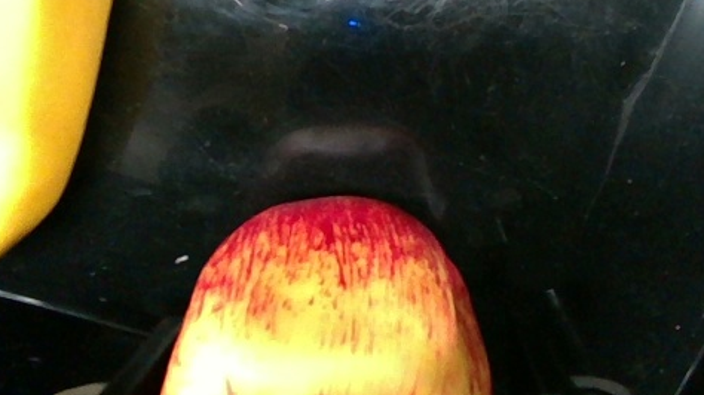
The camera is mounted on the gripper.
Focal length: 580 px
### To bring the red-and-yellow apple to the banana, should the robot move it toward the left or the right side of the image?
left

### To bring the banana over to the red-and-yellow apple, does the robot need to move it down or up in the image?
down

